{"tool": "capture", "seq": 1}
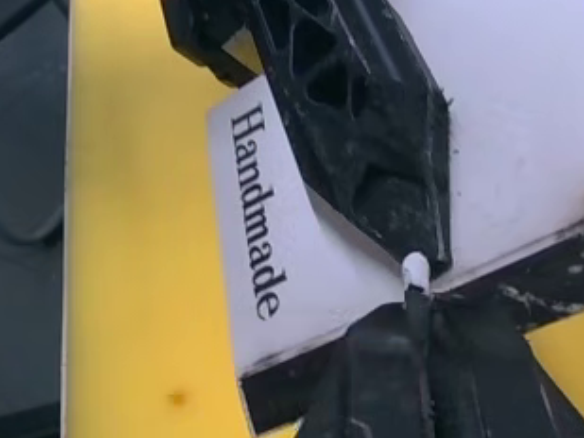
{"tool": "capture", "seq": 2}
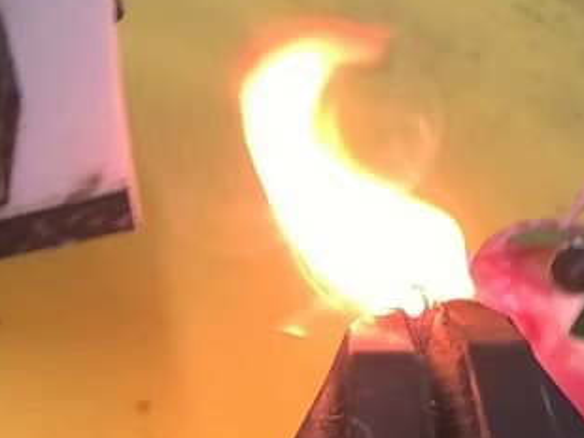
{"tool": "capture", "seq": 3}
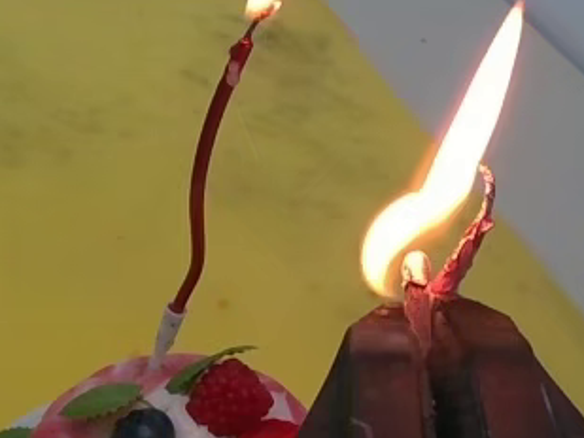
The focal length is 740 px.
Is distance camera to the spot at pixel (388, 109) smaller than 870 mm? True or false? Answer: True.
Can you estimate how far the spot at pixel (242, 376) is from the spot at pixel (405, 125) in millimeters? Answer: About 311 mm.
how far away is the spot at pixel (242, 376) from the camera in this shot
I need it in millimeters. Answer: About 179 mm.
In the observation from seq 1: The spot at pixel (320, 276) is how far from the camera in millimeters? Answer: About 128 mm.
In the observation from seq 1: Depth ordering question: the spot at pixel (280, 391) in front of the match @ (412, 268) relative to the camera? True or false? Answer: False.
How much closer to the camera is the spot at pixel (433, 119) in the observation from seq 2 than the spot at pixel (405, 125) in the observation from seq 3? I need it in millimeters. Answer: 103 mm.
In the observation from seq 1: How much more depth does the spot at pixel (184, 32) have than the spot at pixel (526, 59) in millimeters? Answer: About 46 mm.
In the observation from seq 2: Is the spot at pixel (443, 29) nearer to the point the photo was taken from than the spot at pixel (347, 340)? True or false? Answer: False.
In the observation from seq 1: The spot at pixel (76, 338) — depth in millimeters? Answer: About 250 mm.
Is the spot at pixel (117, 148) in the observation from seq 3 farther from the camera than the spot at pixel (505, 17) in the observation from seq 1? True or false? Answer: True.
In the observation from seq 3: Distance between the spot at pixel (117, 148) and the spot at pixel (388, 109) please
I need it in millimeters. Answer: About 184 mm.
